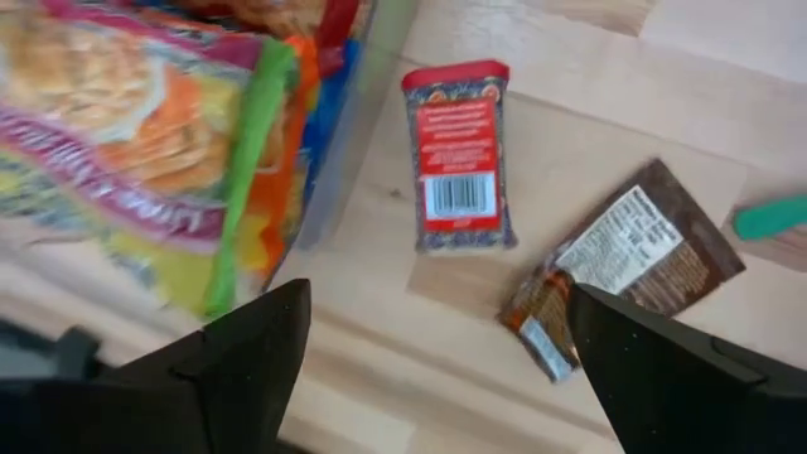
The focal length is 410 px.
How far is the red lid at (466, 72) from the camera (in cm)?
17.4
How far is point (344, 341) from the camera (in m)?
0.275
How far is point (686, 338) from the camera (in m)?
0.073
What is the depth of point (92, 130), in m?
0.141
